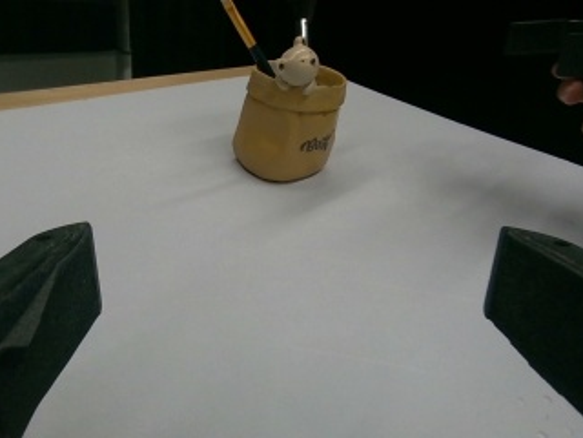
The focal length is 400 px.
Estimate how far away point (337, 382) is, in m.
0.180
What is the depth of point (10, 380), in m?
0.056
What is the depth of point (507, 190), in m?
0.374
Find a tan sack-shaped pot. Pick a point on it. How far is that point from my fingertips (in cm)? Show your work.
Where the fingertips would meet: pixel (285, 245), depth ≈ 11.4 cm
Tan sack-shaped pot: pixel (286, 121), depth ≈ 29.1 cm
Ahead = object depth − fingertip depth = 29.1 − 11.4 = 17.7 cm
Right of the fingertips ≈ 1.6 cm
Down from the fingertips ≈ -7.9 cm
Straight-line distance = √(ahead² + right² + down²) = √(17.7² + 1.6² + (-7.9)²) = 19.4 cm
